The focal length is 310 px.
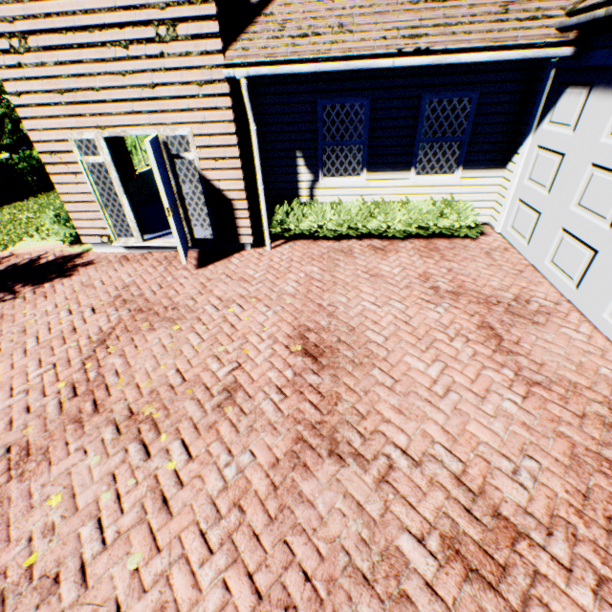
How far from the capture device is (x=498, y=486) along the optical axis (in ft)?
8.84

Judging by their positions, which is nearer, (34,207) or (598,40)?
(598,40)

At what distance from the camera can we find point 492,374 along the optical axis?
3.69m

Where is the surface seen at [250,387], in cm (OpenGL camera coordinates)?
(-69, -101, -377)

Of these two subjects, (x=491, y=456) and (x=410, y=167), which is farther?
(x=410, y=167)

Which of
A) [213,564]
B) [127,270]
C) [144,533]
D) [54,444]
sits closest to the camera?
[213,564]

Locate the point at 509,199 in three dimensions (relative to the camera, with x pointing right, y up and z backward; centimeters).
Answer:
(418, 219, -629)

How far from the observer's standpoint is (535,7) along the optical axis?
4.53 meters

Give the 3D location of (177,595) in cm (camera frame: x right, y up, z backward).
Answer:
(-94, -212, -224)

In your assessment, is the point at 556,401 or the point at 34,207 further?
the point at 34,207

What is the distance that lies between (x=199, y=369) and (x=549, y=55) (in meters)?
6.54

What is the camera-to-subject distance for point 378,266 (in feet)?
19.7

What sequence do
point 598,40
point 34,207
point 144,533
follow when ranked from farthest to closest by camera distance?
1. point 34,207
2. point 598,40
3. point 144,533

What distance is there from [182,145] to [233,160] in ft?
4.17

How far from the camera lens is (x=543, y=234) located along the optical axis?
5.23 metres

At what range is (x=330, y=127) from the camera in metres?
6.65

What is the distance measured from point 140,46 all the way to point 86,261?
4.61 meters

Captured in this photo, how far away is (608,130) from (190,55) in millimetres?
6166

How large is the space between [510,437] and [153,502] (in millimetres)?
3454

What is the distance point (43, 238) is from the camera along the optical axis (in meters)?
8.86

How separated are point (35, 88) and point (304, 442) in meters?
7.53

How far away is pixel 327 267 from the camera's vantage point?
6.11m

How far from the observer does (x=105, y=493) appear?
285 cm
